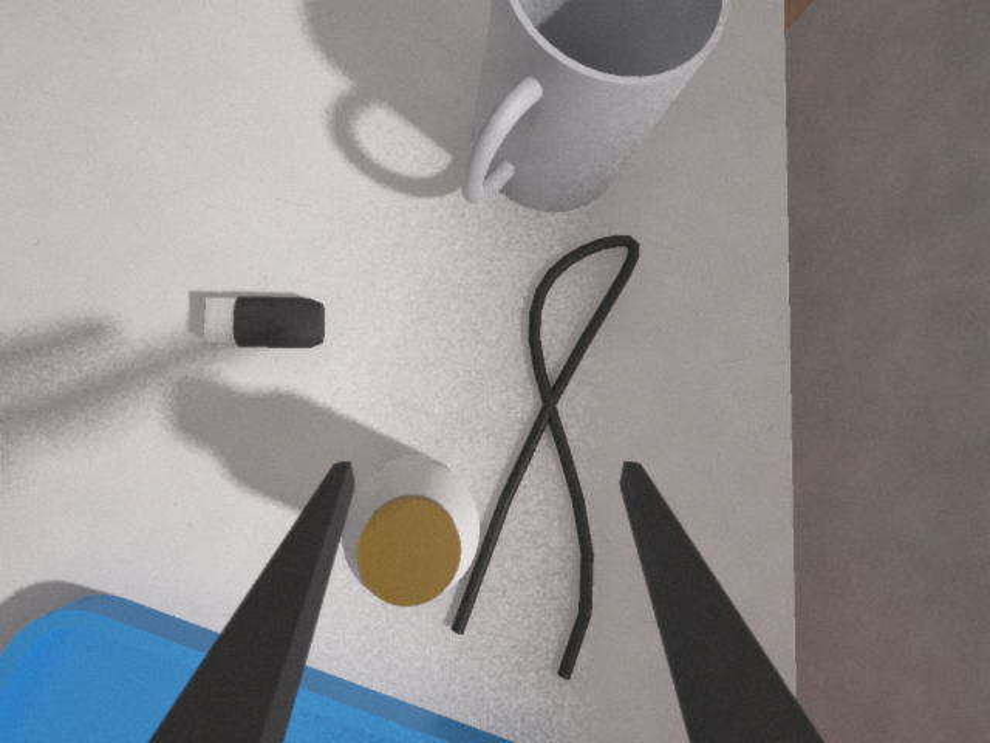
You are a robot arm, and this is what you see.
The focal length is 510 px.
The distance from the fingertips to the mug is 14.8 centimetres.
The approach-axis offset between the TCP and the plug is 12.3 centimetres.
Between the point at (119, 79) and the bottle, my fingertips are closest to the bottle.
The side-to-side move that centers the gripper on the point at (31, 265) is 21.9 centimetres to the left.
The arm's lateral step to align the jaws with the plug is 10.5 centimetres to the left.
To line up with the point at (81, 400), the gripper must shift left.
